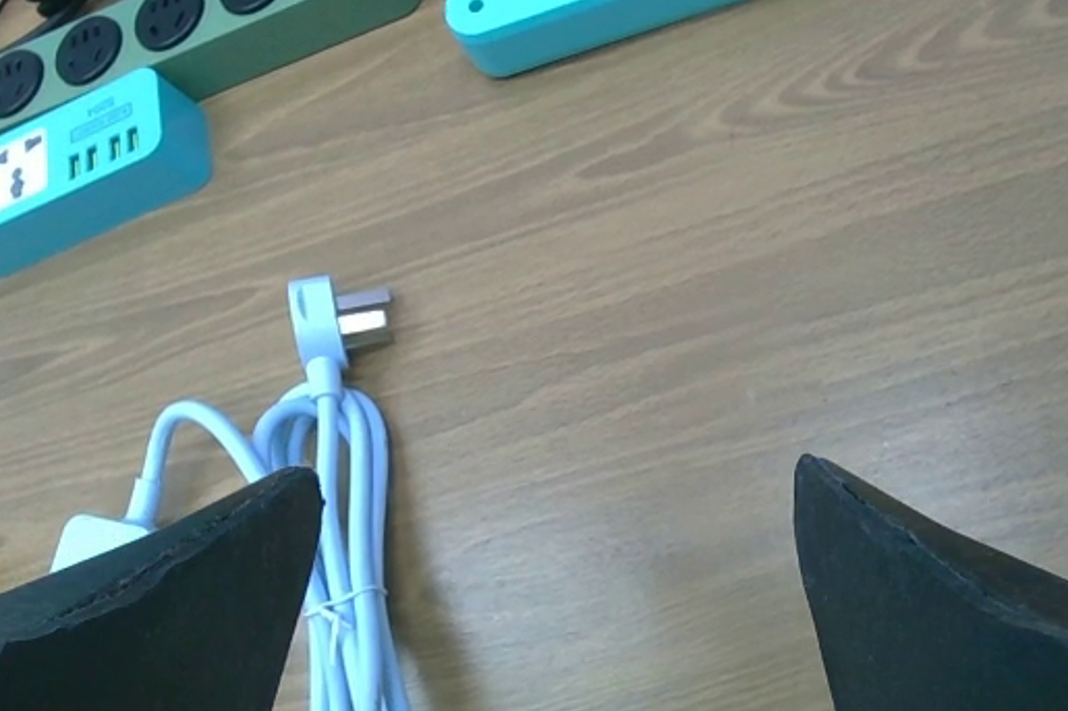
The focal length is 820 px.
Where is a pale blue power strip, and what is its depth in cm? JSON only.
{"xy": [96, 162], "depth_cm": 35.7}
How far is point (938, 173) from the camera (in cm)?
28.2
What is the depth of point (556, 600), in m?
0.276
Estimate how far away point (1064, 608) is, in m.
0.081
